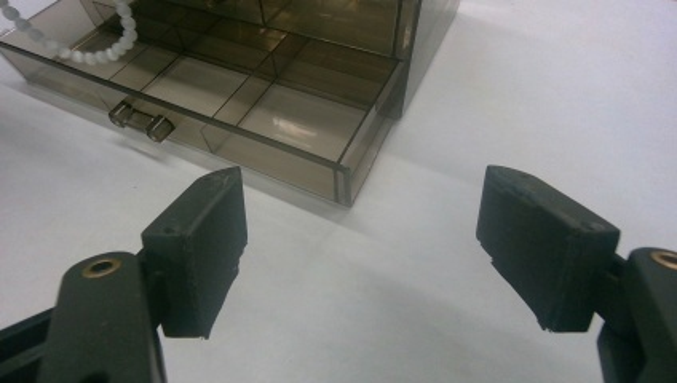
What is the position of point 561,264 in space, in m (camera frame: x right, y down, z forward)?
(0.046, 0.015, 0.072)

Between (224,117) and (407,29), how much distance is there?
109 mm

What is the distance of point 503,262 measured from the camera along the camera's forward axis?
8.9cm

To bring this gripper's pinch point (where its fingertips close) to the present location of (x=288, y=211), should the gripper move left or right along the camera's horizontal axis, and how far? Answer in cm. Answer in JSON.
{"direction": "left", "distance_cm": 3.2}

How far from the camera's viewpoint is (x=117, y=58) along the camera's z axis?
23.2cm

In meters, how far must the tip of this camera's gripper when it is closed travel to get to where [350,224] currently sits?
0.05

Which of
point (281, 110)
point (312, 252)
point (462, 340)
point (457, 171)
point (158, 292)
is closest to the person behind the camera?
point (158, 292)

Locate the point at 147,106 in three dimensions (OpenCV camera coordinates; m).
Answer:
(-0.094, -0.042, 0.171)

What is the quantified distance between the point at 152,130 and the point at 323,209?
93 millimetres

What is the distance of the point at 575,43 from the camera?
24.5cm

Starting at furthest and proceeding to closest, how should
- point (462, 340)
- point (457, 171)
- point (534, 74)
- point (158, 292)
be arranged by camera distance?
point (534, 74)
point (457, 171)
point (462, 340)
point (158, 292)

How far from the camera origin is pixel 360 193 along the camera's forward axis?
170 millimetres

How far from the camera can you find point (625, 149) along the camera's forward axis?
18.7 cm

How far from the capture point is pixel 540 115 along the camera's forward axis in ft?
0.66

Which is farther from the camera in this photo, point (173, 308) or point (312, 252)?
point (312, 252)

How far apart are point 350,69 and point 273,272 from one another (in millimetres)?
135

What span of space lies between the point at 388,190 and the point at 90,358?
140 mm

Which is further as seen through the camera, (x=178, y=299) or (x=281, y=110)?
(x=281, y=110)

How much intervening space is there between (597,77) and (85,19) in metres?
0.35

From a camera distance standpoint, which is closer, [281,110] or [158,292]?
[158,292]

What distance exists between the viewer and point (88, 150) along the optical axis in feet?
0.61

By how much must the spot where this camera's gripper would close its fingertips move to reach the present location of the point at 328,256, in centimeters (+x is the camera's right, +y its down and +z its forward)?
(-1.3, 2.2, 3.9)

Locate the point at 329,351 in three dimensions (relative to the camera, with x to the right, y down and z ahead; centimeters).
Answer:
(-0.3, 6.0, 12.9)

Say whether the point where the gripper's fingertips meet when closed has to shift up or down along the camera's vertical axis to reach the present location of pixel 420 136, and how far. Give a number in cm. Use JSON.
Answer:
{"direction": "up", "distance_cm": 3.7}

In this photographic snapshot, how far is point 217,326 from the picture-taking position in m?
0.13

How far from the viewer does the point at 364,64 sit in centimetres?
20.9

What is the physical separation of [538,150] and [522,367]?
11.3 centimetres
